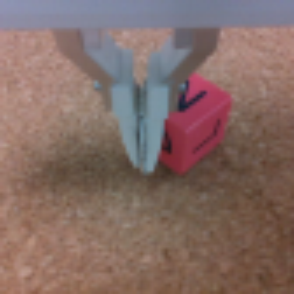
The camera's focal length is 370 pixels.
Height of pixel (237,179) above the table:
0cm.
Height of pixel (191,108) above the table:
3cm.
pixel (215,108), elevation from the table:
3cm.
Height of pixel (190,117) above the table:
3cm.
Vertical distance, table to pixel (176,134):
3cm.
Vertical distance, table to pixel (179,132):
3cm.
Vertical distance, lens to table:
17cm.
